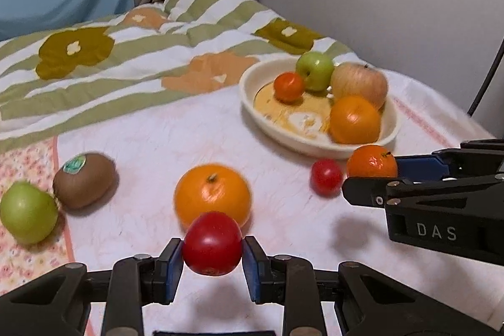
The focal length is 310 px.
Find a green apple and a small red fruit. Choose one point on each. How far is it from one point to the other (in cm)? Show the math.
Green apple: pixel (27, 211), depth ≈ 21.7 cm
Small red fruit: pixel (213, 239), depth ≈ 14.0 cm
Gap in the image plane ≈ 15.0 cm
Depth gap = 21.7 - 14.0 = 7.7 cm
Distance = sqrt(gap in the image plane^2 + depth gap^2) = sqrt(15.0^2 + 7.7^2) = 16.9 cm
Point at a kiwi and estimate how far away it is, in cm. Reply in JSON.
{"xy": [85, 177], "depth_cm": 25.2}
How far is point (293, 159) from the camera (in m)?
0.312
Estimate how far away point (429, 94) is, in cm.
37.8
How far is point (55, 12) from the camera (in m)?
1.156
